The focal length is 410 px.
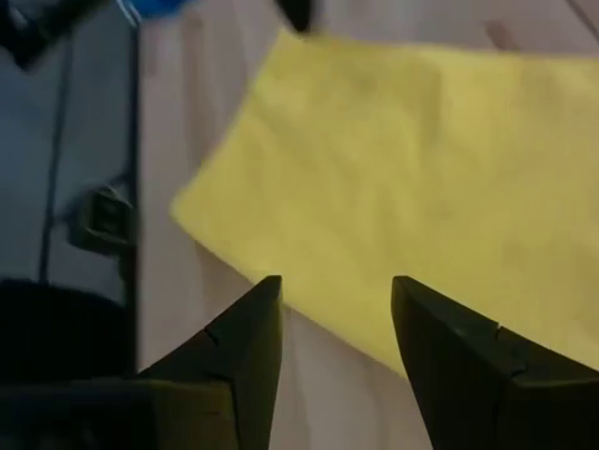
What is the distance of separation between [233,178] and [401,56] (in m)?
0.157

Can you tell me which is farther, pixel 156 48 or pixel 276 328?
pixel 156 48

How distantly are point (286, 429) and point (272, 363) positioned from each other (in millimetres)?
179

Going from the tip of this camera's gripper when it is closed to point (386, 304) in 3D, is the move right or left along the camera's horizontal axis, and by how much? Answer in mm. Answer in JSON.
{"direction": "right", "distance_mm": 37}

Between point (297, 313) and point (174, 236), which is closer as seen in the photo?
point (297, 313)

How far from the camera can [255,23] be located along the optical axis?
0.391 metres

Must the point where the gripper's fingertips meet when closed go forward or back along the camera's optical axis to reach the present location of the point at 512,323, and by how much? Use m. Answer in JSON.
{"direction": "forward", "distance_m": 0.087}

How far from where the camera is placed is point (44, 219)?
222.4cm

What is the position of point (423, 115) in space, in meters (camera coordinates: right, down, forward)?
(0.080, -0.070, 0.260)

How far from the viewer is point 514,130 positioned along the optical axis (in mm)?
226

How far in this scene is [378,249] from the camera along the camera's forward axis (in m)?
0.246

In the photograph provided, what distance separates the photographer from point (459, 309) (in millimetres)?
84

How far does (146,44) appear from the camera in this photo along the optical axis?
49.4 centimetres

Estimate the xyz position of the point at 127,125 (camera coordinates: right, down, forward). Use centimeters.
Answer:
(-19.0, -11.0, 45.2)

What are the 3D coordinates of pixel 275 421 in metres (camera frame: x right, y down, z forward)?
(-0.015, 0.118, 0.244)

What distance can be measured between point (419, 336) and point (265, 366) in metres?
0.035

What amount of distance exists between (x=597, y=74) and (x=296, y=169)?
0.622 feet

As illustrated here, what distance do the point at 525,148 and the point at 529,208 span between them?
0.117 ft

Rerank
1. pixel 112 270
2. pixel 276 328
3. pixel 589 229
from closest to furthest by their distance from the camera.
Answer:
pixel 276 328 → pixel 589 229 → pixel 112 270

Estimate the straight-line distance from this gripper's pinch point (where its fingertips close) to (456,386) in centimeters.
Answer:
4.1

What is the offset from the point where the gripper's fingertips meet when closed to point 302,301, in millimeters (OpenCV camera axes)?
(-11, 31, 153)

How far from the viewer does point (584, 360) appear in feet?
0.580

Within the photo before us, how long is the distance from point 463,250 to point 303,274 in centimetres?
10.1

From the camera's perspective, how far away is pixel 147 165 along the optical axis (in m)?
0.407

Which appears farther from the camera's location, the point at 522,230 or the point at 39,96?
the point at 39,96

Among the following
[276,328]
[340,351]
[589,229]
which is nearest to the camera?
[276,328]

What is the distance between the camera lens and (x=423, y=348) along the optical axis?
0.282 ft
